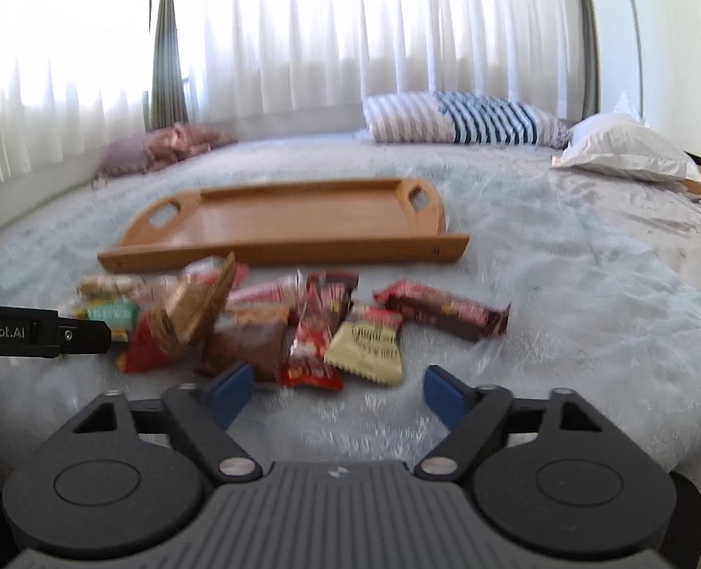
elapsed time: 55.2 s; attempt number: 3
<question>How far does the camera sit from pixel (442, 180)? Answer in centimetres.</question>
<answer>49.0 centimetres.</answer>
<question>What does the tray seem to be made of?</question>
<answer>Brown wood, by the look of it</answer>
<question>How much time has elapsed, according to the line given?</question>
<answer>55.2 s</answer>
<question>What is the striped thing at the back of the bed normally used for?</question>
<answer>It looks like a pillow, which is normally used to rest your head on.</answer>
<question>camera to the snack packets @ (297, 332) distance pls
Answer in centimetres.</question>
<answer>19.0 centimetres.</answer>
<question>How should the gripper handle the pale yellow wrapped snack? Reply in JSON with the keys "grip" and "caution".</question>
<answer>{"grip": "close gently on both sides of the packet", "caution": "avoid squeezing hard, as the contents may crush, and avoid catching the packets next to it"}</answer>
